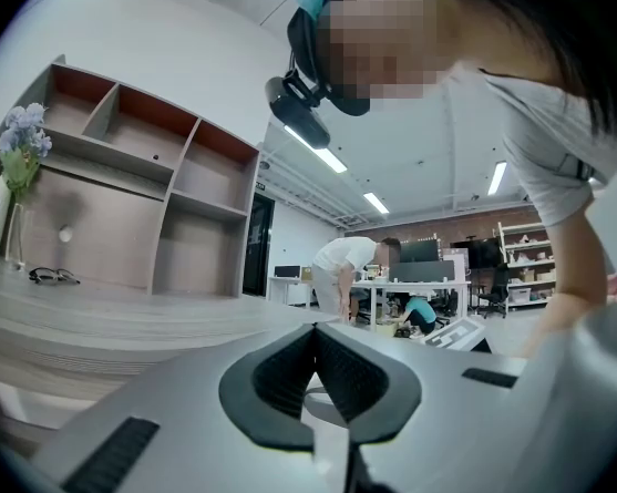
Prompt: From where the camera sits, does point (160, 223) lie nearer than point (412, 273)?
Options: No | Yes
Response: Yes

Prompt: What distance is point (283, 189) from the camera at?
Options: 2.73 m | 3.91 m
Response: 3.91 m

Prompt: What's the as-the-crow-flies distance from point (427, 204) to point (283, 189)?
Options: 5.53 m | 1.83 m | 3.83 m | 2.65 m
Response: 3.83 m

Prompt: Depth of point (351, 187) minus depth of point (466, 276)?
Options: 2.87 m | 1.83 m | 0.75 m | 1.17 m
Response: 1.83 m

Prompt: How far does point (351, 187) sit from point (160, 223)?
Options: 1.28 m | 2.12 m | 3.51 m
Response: 3.51 m

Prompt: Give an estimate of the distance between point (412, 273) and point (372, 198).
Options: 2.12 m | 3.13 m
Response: 2.12 m

